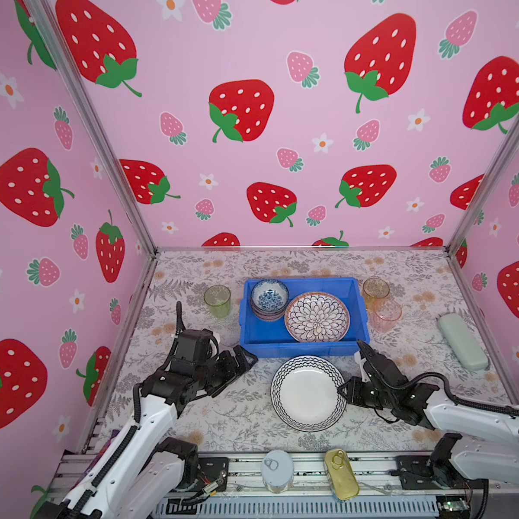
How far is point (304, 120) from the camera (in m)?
0.905
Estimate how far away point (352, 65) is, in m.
0.802
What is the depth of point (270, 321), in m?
0.972
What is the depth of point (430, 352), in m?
0.964
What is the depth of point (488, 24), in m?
0.736
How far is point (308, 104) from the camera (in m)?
0.873
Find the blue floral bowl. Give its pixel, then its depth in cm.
(269, 295), 100.8 cm
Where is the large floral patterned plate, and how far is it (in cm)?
(312, 317), 102.7 cm
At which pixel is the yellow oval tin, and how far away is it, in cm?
(347, 487), 69.6 cm
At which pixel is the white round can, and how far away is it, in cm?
(277, 466), 71.7 cm
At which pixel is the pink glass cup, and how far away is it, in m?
(386, 314), 1.044 m
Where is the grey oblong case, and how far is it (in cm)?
(453, 327), 98.2 cm
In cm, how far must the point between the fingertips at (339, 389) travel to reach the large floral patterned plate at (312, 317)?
24.6
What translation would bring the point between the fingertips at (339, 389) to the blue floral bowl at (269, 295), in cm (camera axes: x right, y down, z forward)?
-20.0, -25.3, 13.6
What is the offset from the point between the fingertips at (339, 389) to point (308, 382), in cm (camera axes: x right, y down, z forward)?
-8.6, -1.2, 2.2
